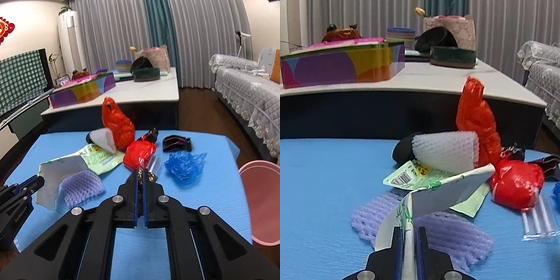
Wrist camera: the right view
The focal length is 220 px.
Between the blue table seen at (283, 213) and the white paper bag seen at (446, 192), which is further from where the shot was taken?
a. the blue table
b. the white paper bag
a
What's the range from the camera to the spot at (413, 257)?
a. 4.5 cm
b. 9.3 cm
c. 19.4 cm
b
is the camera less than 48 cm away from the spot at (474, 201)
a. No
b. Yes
b
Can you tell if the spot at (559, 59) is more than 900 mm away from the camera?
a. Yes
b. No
a
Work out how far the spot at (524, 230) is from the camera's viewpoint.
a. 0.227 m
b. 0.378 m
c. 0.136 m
a
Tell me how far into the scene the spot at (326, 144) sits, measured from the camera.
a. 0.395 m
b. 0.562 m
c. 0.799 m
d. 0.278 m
a
